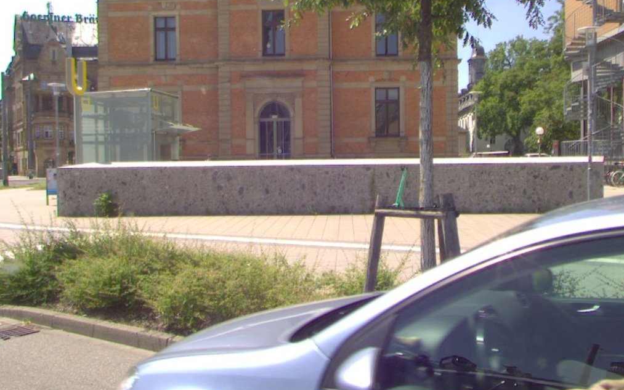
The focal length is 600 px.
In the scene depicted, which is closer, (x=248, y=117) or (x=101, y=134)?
(x=101, y=134)

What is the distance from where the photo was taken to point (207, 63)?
3339 centimetres

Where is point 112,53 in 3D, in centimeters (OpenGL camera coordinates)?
(-1118, 766, -3375)

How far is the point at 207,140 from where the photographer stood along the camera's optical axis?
33686 mm

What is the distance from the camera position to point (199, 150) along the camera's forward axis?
3373cm

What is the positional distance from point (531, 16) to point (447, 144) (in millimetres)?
28499

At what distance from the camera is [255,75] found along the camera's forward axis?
32.6 metres

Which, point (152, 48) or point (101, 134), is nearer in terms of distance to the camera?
point (101, 134)

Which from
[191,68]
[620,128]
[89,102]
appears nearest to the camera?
[89,102]

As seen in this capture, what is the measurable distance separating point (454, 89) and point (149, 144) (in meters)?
16.9

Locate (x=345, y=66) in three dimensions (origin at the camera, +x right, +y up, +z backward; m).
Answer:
(1.83, 6.80, -32.97)

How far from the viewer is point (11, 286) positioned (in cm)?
695

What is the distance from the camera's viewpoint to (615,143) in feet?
92.0

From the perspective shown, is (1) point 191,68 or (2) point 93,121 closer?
(2) point 93,121

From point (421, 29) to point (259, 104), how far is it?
93.1 ft

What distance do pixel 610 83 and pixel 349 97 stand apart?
13.0 m

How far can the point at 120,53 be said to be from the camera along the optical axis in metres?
33.7

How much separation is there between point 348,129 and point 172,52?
13.6 meters

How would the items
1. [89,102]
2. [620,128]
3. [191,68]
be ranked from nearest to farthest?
[89,102]
[620,128]
[191,68]

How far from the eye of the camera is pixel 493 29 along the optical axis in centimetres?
560

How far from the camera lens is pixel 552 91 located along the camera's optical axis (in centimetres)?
6214

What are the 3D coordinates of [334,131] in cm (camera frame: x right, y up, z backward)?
(122, 338, -3329)

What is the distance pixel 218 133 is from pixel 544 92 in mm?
41718
